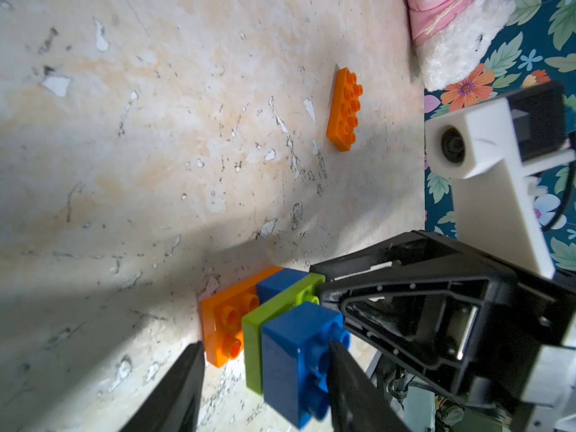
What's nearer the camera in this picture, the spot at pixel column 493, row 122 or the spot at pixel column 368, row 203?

the spot at pixel column 493, row 122

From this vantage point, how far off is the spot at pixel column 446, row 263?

5.1 inches

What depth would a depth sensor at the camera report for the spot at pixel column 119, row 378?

3.7 inches

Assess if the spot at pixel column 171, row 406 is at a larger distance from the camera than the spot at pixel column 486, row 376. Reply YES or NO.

NO

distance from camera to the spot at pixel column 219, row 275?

5.2 inches

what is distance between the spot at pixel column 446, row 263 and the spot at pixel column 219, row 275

4.7 inches

